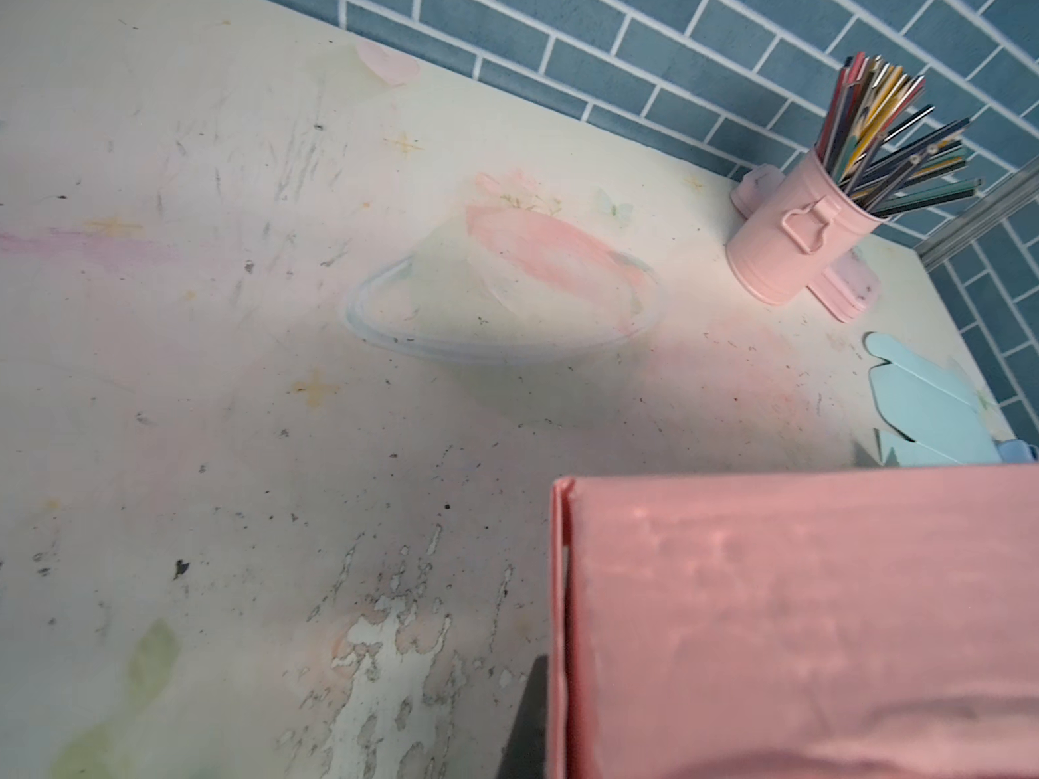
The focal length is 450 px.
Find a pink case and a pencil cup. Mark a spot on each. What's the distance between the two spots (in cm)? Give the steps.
Pink case: pixel (845, 287), depth ≈ 51.0 cm
Pencil cup: pixel (810, 224), depth ≈ 41.1 cm
Difference across the image ≈ 9.9 cm
Depth difference = 51.0 − 41.1 = 9.9 cm
Total distance = √(difference across the image² + depth difference²) = √(9.9² + 9.9²) = 14.0 cm
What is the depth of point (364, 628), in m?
0.22
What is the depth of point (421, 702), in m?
0.22
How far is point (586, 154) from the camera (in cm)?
46.3
